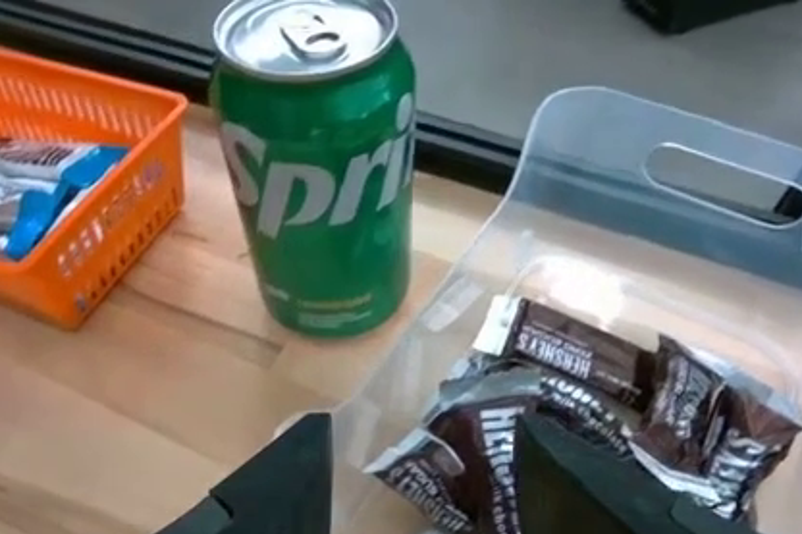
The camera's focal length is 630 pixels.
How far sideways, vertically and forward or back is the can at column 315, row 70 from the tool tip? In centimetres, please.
2.8 cm left; 6.5 cm up; 9.1 cm forward
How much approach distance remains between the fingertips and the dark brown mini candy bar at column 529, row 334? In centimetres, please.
about 13.5 cm
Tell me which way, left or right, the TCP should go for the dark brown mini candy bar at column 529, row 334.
right
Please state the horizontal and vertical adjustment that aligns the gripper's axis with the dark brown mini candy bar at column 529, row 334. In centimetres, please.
4.7 cm right; 2.7 cm down
